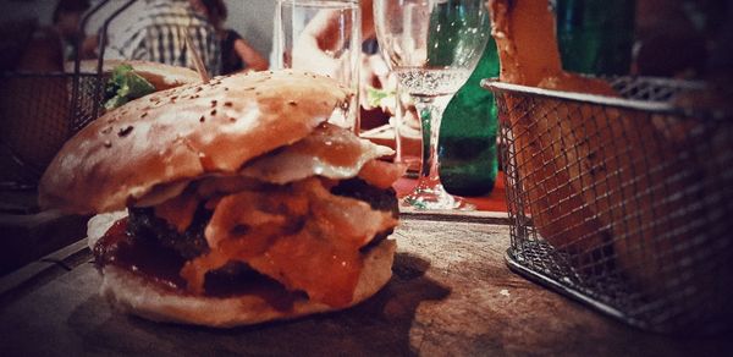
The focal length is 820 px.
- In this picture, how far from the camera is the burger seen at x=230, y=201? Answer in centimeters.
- about 29.1 centimeters
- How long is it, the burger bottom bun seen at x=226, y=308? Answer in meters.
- about 0.099 meters
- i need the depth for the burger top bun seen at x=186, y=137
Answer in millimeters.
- about 287 millimeters
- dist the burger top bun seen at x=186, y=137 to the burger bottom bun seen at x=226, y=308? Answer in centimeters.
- about 6.1 centimeters
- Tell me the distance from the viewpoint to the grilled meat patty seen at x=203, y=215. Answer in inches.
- about 12.2 inches
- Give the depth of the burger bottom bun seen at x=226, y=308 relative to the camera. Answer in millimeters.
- about 286 millimeters
